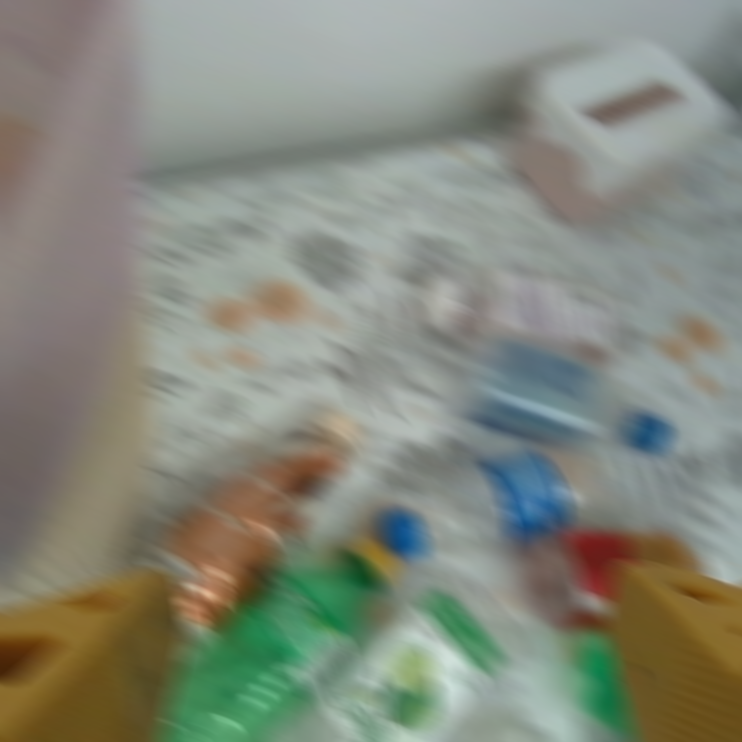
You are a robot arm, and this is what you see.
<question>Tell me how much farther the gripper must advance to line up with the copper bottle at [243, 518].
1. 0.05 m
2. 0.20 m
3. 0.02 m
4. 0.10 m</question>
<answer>2. 0.20 m</answer>
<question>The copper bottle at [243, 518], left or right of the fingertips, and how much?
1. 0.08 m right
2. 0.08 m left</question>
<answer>2. 0.08 m left</answer>
